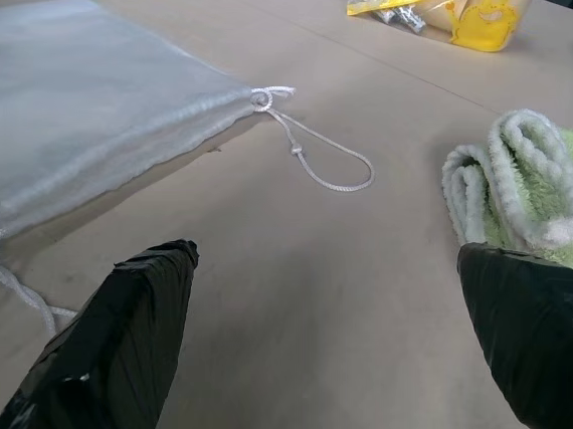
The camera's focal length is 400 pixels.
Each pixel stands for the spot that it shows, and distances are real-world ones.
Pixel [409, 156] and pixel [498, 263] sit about 0.20 metres from each other.
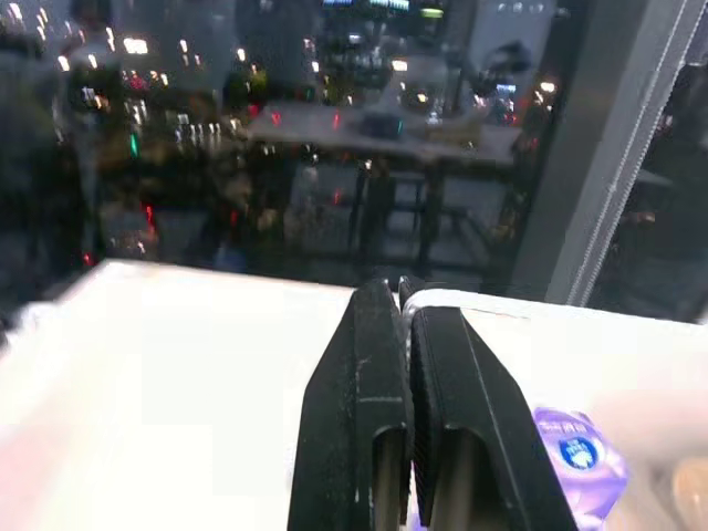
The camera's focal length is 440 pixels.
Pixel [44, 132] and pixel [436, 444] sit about 1.03 metres from each other.
